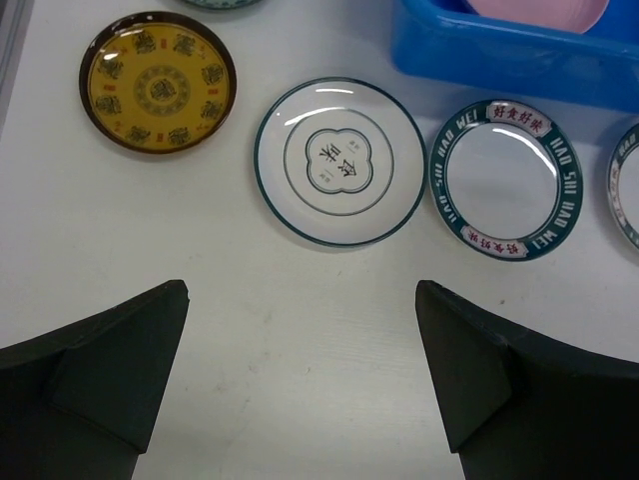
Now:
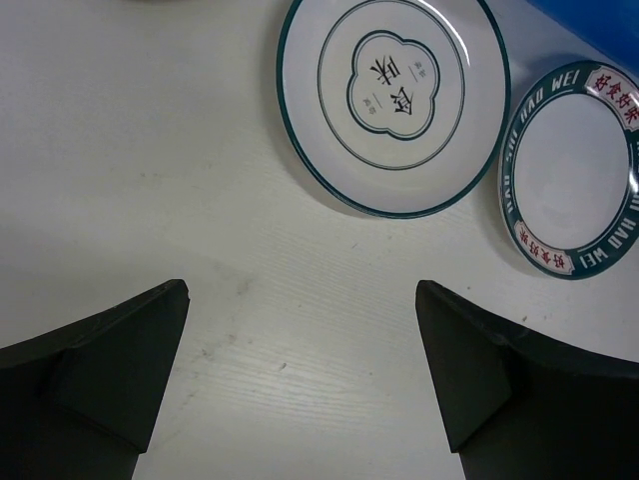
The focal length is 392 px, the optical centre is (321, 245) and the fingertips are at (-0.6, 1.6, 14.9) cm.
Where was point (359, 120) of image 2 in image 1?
[320, 188]
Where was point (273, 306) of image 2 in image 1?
[291, 327]
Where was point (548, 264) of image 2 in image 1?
[502, 253]
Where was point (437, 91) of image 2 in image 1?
[371, 155]
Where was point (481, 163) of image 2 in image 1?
[416, 193]
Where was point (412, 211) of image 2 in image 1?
[374, 237]
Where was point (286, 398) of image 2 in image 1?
[315, 395]
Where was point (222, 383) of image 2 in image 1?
[266, 389]
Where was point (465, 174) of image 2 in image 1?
[407, 203]
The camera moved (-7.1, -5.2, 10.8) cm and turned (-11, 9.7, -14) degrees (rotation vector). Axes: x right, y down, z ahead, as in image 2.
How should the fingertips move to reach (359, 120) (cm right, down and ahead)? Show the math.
Match in image 1: (320, 188)
Lens distortion: small
With the camera's turn undone = (320, 188) rotated by (11, -9.7, 14) degrees = (276, 101)
Shift in x = 276 − 359 = -83 px
Pixels from centre = 276 − 321 = -45 px
Depth = (focal length × move right − pixels from centre × move ahead) ÷ shift = (392 × (-7.1) − (-45) × 10.8) ÷ (-83) = (-2783.2 − (-486)) ÷ (-83) = -2297.2 ÷ (-83) = 27.7 cm
Right of the camera = (x − centre x) × depth ÷ focal length = (359 − 321) × 27.7 ÷ 392 = 2.7 cm
Down from the camera = (y − centre y) × depth ÷ focal length = (120 − 245) × 27.7 ÷ 392 = -8.8 cm
Offset = (right, down, depth) − fingertips = (2.7, -8.8, 27.7) − (-0.6, 1.6, 14.9) = (3.3, -10.4, 12.8) cm
Between the fingers? no
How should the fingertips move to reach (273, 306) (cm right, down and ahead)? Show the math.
Match in image 1: (291, 327)
Lens distortion: small
With the camera's turn undone = (291, 327) rotated by (11, -9.7, 14) degrees = (214, 235)
Shift in y = 235 − 306 = -71 px
Pixels from centre = 235 − 245 = -10 px
Depth = (focal length × move down − pixels from centre × move ahead) ÷ shift = (392 × (-5.2) − (-10) × 10.8) ÷ (-71) = (-2038.4 − (-108)) ÷ (-71) = -1930.4 ÷ (-71) = 27.2 cm
Right of the camera = (x − centre x) × depth ÷ focal length = (273 − 321) × 27.2 ÷ 392 = -3.3 cm
Down from the camera = (y − centre y) × depth ÷ focal length = (306 − 245) × 27.2 ÷ 392 = 4.2 cm
Offset = (right, down, depth) − fingertips = (-3.3, 4.2, 27.2) − (-0.6, 1.6, 14.9) = (-2.7, 2.6, 12.3) cm
Between the fingers? no
